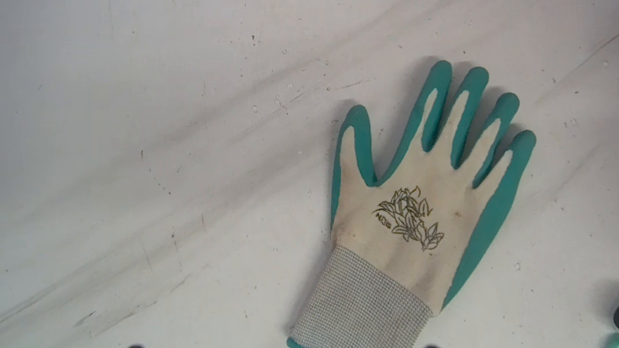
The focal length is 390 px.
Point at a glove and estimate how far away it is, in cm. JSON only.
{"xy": [418, 221], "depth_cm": 27.1}
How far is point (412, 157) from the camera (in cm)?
27.7
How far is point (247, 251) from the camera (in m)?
0.285
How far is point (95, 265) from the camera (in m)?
0.292
